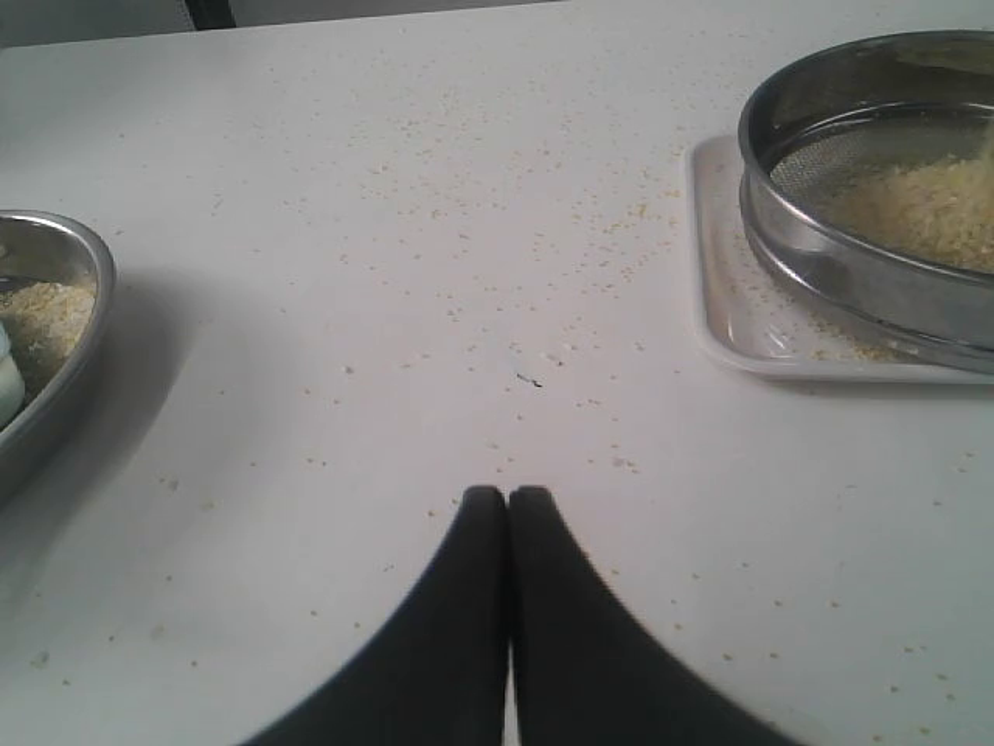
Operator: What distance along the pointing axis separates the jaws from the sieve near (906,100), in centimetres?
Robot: Along where the gripper points, the separation between its tips and the sieve near (906,100) is 33.2 centimetres.
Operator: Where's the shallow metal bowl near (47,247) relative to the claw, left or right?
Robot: To bring the tool in line with the shallow metal bowl near (47,247), nudge it left.
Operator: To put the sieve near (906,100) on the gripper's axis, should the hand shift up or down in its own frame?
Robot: In the gripper's frame, the vertical direction toward the sieve near (906,100) is up.
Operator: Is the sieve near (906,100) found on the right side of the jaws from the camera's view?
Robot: yes
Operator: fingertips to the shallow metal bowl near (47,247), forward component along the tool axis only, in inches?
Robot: The shallow metal bowl near (47,247) lies ahead of the gripper tips, along the gripper axis, by 11.2 inches.
